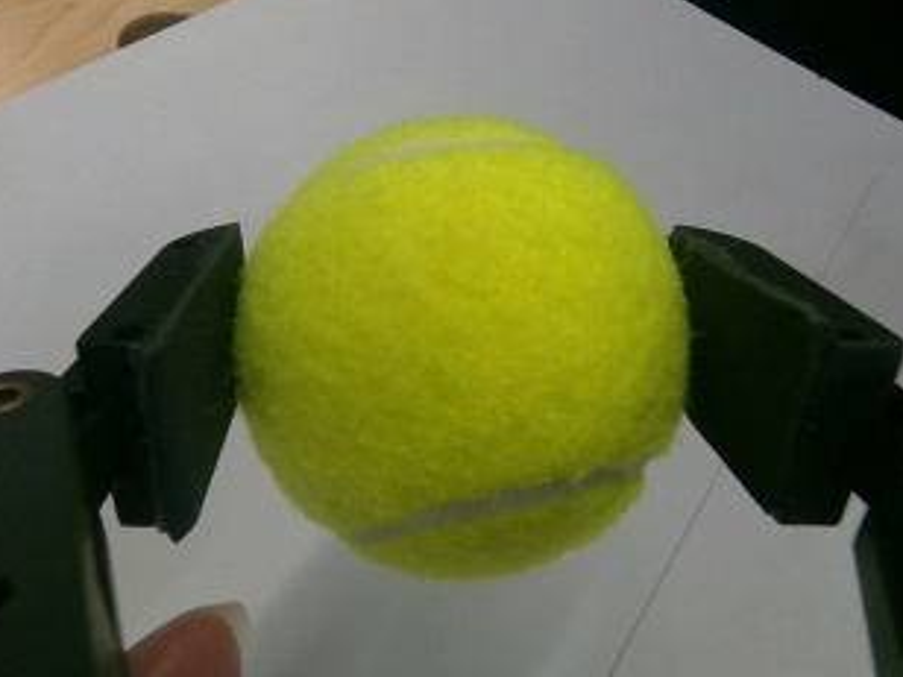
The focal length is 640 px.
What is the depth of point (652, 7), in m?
0.379
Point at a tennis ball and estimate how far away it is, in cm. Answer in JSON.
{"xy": [461, 332], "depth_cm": 8.0}
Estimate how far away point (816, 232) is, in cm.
29.6
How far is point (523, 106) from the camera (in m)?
0.308
